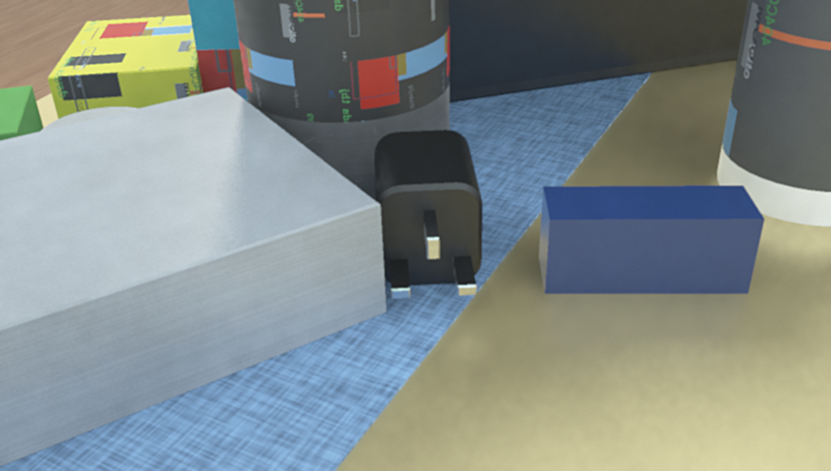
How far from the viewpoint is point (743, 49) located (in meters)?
0.328

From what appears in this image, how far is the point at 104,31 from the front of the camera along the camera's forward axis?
18.44 inches

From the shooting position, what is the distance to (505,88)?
447mm

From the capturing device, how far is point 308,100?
0.321 m

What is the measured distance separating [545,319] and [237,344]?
0.334 ft

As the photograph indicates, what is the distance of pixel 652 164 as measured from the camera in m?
0.377

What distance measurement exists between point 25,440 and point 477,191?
0.508 feet

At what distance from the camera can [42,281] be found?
22.8 centimetres

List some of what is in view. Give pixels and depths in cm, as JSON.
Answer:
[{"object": "box", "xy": [126, 65], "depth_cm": 41.9}, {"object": "block", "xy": [649, 239], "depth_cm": 27.9}]

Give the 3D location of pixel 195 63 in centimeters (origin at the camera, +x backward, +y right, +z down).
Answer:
(-42.0, -11.1, -8.7)

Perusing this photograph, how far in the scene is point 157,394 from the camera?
245mm

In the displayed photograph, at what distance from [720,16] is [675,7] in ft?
0.110

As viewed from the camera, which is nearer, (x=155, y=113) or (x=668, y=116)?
(x=155, y=113)

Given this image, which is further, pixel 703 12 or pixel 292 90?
pixel 703 12

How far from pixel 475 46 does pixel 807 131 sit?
0.549 feet

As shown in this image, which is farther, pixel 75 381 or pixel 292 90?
pixel 292 90

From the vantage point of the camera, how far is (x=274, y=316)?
0.257 m

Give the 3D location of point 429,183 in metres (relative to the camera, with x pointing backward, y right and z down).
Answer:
(-0.277, 0.005, -0.018)
